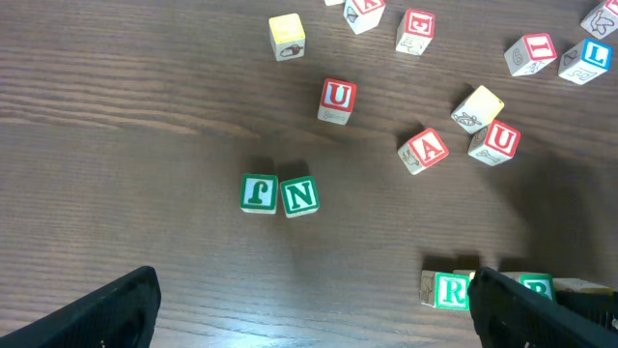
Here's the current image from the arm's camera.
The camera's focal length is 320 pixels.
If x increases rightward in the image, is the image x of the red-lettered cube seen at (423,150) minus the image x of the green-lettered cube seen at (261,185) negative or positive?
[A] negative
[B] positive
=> B
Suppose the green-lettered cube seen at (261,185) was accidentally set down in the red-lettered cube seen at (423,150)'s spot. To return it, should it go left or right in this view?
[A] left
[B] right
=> A
